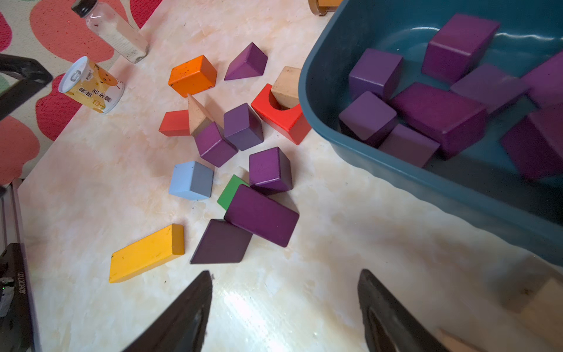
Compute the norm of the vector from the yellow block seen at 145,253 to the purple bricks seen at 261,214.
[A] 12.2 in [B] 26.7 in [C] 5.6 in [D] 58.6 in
[C] 5.6 in
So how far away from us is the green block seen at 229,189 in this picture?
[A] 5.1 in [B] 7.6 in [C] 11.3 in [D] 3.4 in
[B] 7.6 in
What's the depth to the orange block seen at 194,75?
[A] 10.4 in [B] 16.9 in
[A] 10.4 in
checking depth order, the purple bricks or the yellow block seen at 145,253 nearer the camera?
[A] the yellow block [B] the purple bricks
[B] the purple bricks
